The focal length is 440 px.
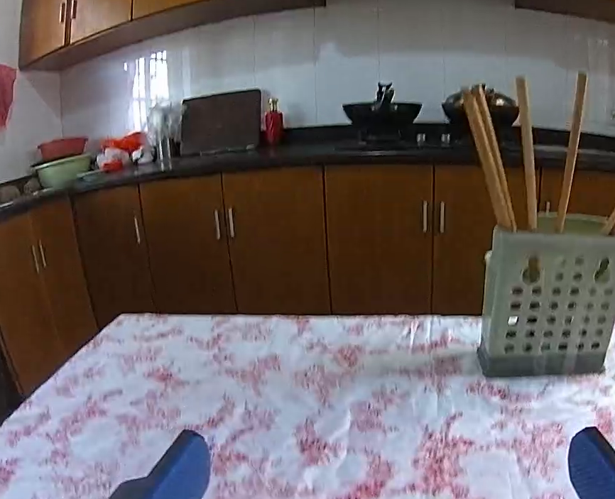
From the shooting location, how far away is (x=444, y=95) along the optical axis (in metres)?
1.82

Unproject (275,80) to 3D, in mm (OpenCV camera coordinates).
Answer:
(-173, -800, 1964)

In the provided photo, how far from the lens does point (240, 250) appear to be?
1.61 metres

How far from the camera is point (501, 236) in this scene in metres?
0.32

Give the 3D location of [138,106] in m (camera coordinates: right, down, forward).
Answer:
(-0.924, -0.779, 2.147)

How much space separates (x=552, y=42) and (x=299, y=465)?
2.08 metres

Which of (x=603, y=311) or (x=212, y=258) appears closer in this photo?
(x=603, y=311)

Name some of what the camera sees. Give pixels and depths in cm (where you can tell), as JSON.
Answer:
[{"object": "worktop", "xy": [323, 490], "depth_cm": 25.1}, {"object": "chopsticks", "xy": [527, 150]}, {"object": "perforated holder", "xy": [557, 306], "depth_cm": 32.5}]

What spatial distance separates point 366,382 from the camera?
370 mm

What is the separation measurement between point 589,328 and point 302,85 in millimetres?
1842

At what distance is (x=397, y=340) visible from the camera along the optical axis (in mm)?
439

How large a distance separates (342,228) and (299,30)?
1046 mm

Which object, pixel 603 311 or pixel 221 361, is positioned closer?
pixel 603 311

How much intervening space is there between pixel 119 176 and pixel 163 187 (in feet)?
0.91

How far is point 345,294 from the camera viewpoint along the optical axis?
1572mm

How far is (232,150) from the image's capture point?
1961 millimetres

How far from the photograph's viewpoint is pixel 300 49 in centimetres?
190.4

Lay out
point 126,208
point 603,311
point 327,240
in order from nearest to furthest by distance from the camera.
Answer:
1. point 603,311
2. point 327,240
3. point 126,208
